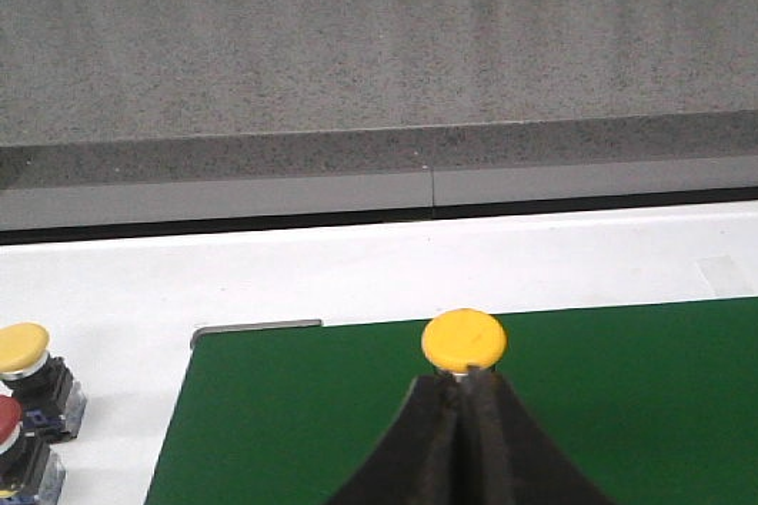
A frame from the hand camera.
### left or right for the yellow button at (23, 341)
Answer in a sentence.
Relative to my fingers, the yellow button at (23, 341) is on my left.

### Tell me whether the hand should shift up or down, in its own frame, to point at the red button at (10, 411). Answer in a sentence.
To aim directly at the red button at (10, 411), the end effector must shift, in its own frame, down.

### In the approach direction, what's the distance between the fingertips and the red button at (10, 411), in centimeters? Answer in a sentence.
The fingertips would come level with the red button at (10, 411) after a forward move of 23 cm.

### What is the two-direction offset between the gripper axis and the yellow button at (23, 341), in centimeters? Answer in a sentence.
To line the gripper up with the yellow button at (23, 341) in its own frame, it should move 25 cm left and 12 cm down.

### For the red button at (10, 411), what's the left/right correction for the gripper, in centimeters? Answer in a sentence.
The lateral offset of the red button at (10, 411) from the gripper fingertips is 24 cm left.

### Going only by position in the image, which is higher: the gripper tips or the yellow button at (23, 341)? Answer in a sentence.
The yellow button at (23, 341) is higher in the image.

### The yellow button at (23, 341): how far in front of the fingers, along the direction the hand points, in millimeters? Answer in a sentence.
Along where the gripper points, the separation between its tips and the yellow button at (23, 341) is 282 mm.

